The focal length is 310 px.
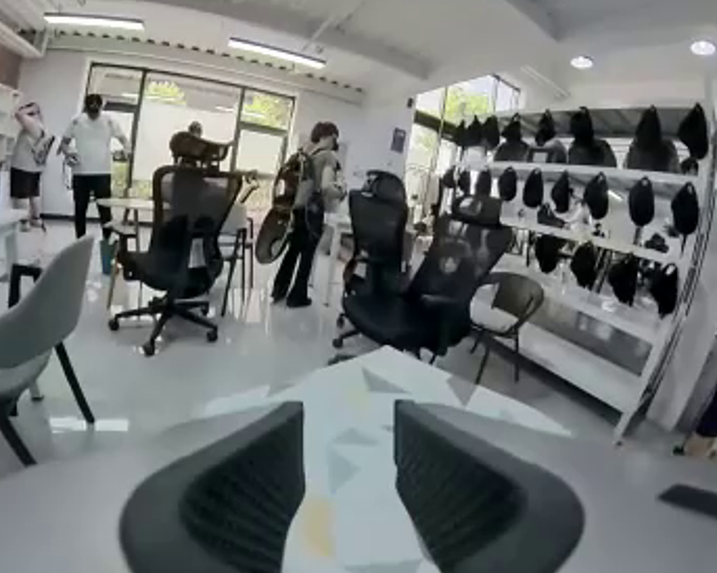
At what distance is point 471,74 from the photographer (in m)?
3.129

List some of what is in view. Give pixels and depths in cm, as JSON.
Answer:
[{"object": "tablecloth", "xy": [368, 440], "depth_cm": 42.3}]

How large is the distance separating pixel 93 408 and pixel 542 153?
3078 mm

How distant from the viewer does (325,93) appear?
4536mm

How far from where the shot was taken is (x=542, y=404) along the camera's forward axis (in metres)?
1.774

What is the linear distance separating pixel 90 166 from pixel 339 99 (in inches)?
150.55

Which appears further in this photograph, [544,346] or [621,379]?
[544,346]

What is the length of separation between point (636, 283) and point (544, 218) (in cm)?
92.9

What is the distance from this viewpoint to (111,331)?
159.4 cm

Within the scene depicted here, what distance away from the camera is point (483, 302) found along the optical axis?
219.8cm

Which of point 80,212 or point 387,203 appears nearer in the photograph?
point 387,203

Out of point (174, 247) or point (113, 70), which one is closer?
point (174, 247)

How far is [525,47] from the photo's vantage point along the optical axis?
239.1 cm

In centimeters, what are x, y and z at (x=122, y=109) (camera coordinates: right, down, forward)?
(-367.4, -267.0, 369.4)

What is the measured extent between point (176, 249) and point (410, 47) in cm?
343.7

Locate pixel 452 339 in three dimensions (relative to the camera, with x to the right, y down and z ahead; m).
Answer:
(0.440, 0.254, 1.455)

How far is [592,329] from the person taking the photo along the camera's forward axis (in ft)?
7.277

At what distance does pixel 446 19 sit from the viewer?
2.362 metres
